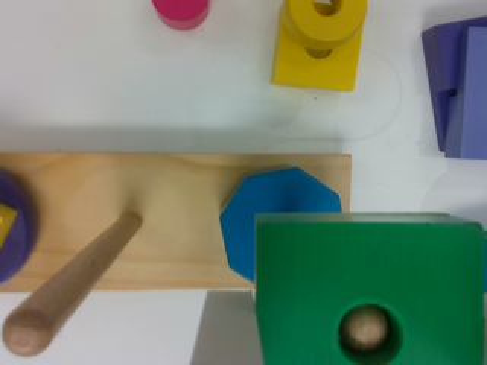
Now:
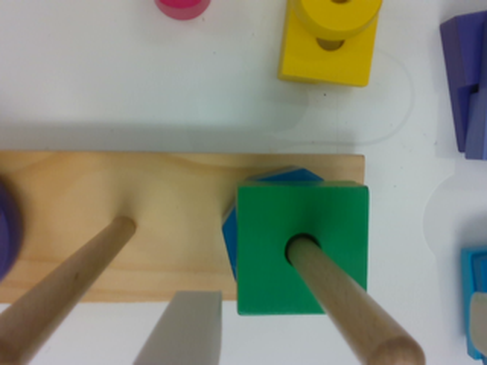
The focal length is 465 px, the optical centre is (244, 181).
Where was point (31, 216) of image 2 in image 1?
[45, 212]
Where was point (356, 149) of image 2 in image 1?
[344, 148]
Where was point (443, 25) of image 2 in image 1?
[424, 33]
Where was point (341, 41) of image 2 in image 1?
[329, 50]
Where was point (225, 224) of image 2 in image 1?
[222, 215]
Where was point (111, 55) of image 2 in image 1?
[118, 63]
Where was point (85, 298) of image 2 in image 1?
[97, 287]
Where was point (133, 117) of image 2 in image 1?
[138, 120]
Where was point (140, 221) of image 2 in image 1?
[146, 216]
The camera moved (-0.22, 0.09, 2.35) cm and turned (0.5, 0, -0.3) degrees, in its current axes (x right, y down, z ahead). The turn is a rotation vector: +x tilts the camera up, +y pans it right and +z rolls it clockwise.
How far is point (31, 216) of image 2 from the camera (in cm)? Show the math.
In image 1: (45, 212)
Lens distortion: small
With the camera's turn undone = (45, 212) rotated by (-0.5, 0, 0.3) degrees = (45, 215)
Shift in x = 45 − 31 = 14 px
Pixels from centre = 45 − 244 = -199 px
Depth = (focal length × move right − pixels from centre × move ahead) / shift = (465 × (-0.22) − (-199) × 2.35) / 14 = (-102.3 − (-467.65)) / 14 = 365.35 / 14 = 26.1 cm
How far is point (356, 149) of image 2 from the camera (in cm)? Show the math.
In image 1: (344, 148)
Lens distortion: small
With the camera's turn undone = (344, 148) rotated by (-0.5, 0, 0.3) degrees = (344, 153)
Shift in x = 344 − 356 = -12 px
Pixels from centre = 344 − 244 = 100 px
Depth = (focal length × move right − pixels from centre × move ahead) / shift = (465 × (-0.22) − 100 × 2.35) / (-12) = (-102.3 − 235) / (-12) = -337.3 / (-12) = 28.1 cm
